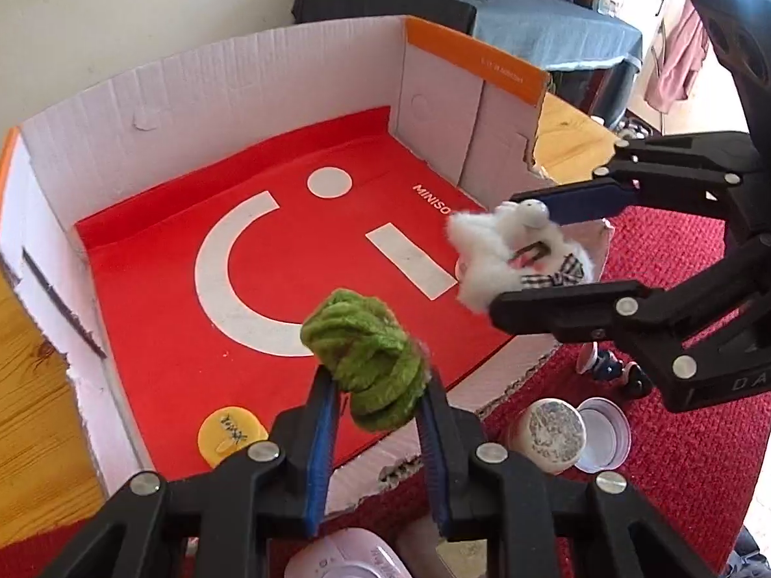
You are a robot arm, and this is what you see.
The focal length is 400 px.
**The cardboard box at (221, 113) is the target. Does the green fuzzy scrunchie need to go farther from the camera or closer to it to reach it? Answer with one word. Format: JSON**
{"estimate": "farther"}

**How does the green fuzzy scrunchie compare with the yellow round lid in distance from the camera? Answer farther or closer. Format: JSON**
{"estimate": "closer"}

**Ignoring horizontal offset, is the yellow round lid down or up from the cardboard box at (221, 113) in the frame? Format: JSON**
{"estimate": "down"}

**left or right: which way does the green fuzzy scrunchie go to reach the cardboard box at (221, 113)? Format: JSON**
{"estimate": "left"}

